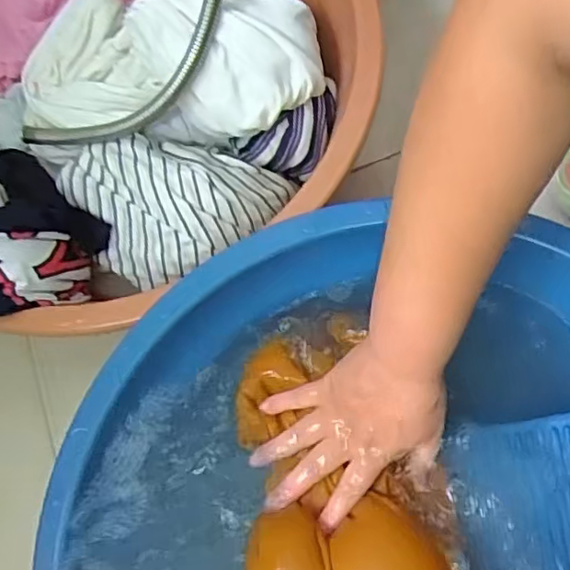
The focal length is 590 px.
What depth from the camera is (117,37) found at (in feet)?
1.891

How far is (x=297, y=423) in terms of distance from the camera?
17.11 inches

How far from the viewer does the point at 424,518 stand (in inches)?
14.94

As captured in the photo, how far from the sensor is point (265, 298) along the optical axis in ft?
1.584

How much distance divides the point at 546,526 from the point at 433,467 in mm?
87

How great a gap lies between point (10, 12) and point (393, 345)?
20.75 inches

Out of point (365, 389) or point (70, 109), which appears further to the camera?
point (70, 109)

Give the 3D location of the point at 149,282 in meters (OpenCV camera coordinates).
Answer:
(-0.113, 0.001, 0.536)

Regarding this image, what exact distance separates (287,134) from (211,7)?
0.113m

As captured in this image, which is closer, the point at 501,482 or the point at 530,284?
the point at 501,482

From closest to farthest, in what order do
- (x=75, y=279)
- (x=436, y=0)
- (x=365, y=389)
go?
(x=365, y=389) → (x=75, y=279) → (x=436, y=0)

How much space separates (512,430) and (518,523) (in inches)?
2.87

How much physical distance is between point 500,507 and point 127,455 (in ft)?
0.883

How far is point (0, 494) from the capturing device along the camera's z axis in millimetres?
628

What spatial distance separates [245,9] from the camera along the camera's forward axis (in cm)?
52.4

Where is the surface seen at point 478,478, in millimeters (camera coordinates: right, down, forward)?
(136, 136, 386)

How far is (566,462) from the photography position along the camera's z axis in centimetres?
39.4

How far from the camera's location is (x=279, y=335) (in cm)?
45.9

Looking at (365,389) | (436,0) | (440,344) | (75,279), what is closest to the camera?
(440,344)

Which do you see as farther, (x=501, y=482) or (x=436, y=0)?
(x=436, y=0)

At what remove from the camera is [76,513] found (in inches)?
16.34

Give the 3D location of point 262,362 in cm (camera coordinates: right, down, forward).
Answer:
(-1.5, 6.1, 45.6)

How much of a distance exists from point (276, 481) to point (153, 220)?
23.7 cm
